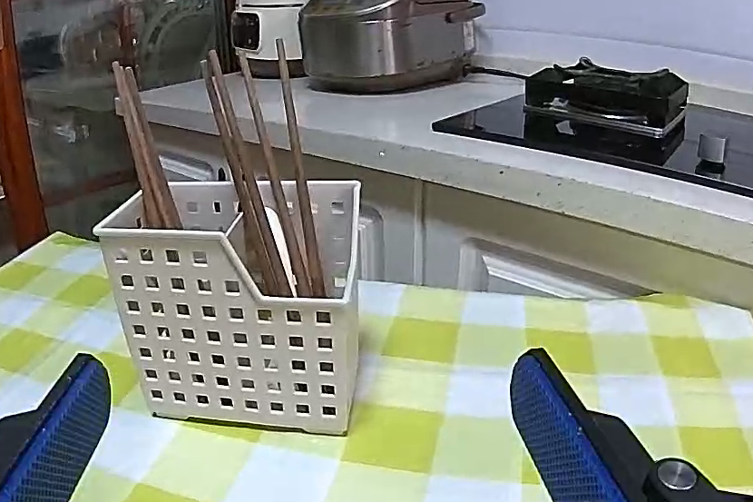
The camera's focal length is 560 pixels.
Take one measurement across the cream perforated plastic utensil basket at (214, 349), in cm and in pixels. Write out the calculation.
Physical size ≈ 16.0 cm
Edges: (224, 420), (227, 182)
Apparent size = sqrt((227 - 224)^2 + (420 - 182)^2) = 238 px
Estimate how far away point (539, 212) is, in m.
0.557
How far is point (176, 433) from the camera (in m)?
0.354
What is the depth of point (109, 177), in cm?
138.7
